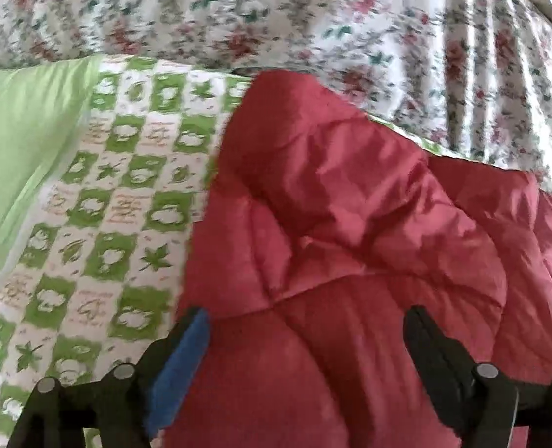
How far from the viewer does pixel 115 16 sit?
248mm

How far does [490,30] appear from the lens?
23.5 centimetres

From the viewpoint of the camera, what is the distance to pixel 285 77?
7.07 inches

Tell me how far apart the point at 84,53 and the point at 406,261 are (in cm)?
41.7

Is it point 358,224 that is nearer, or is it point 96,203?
point 358,224

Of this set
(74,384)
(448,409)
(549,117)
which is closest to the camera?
(448,409)

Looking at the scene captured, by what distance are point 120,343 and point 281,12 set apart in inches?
12.81

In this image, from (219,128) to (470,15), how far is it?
315 millimetres

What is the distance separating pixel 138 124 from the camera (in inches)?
11.72

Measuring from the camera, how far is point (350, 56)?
10.91 inches

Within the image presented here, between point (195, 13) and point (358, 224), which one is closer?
point (358, 224)

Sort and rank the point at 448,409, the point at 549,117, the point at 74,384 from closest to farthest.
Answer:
1. the point at 448,409
2. the point at 74,384
3. the point at 549,117

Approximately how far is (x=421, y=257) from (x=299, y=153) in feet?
0.312

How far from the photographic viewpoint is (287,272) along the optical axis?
153 millimetres

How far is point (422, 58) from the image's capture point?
0.888 ft

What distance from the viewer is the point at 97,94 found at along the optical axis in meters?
0.282

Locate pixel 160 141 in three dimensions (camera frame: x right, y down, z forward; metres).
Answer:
(-0.125, -0.087, 0.300)

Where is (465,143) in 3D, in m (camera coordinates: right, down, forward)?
(0.266, -0.117, 0.358)

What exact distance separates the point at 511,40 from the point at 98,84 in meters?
0.502

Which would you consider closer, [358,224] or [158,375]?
[158,375]

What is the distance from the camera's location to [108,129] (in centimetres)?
29.2

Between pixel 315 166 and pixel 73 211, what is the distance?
22.9 centimetres

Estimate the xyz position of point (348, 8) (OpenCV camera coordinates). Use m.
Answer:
(0.064, -0.211, 0.234)
